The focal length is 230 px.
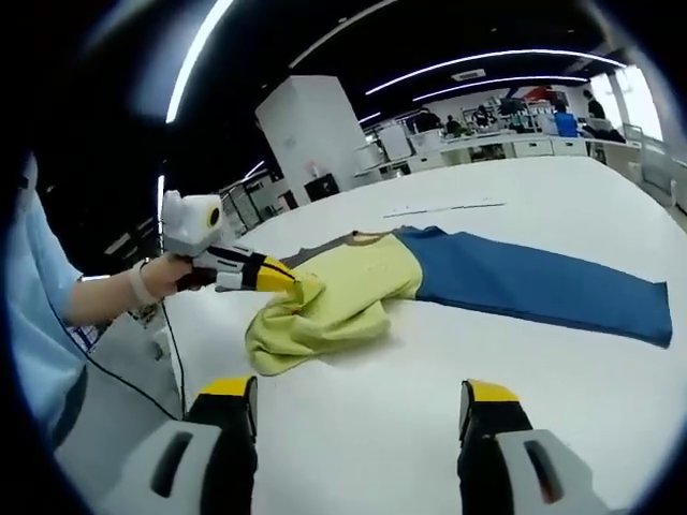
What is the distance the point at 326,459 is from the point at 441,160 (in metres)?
2.36

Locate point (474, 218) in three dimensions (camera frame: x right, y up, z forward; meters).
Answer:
(0.198, 0.092, 0.327)

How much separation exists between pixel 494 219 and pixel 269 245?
0.72 meters

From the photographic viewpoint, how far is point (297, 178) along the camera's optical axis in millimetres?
2950

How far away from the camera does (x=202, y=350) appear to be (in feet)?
1.05

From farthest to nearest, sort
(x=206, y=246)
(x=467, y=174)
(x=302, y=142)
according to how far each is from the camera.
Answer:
1. (x=302, y=142)
2. (x=467, y=174)
3. (x=206, y=246)

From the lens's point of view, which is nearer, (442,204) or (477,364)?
(477,364)

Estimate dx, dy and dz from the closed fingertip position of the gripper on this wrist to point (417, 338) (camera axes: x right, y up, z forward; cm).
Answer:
(4.3, -0.1, 6.0)

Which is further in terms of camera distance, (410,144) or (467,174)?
(410,144)

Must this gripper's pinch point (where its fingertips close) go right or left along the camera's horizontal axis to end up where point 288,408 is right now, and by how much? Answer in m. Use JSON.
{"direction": "left", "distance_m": 0.071}

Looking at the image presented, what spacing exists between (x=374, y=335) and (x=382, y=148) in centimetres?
258.9

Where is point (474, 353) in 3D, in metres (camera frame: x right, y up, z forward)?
(0.092, -0.061, 0.148)

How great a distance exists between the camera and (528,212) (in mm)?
272

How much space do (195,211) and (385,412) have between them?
0.904 feet

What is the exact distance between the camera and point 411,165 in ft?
6.90

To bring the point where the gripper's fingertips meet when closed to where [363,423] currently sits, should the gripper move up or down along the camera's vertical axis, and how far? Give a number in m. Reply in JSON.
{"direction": "down", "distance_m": 0.052}

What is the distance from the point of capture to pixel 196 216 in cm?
20.8

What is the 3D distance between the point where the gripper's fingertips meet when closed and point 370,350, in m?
0.07

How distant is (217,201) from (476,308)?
0.31 metres

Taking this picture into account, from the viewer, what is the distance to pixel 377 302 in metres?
0.23

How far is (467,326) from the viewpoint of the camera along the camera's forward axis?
17.2 centimetres

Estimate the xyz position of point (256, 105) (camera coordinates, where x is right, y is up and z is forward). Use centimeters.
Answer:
(-160.7, 274.5, 265.5)

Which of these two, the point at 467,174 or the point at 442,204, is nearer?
the point at 442,204

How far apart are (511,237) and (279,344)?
31.3 centimetres

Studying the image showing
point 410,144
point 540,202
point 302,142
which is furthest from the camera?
point 302,142

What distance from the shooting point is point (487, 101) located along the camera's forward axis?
3.39 m

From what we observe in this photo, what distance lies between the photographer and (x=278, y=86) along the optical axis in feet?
7.23
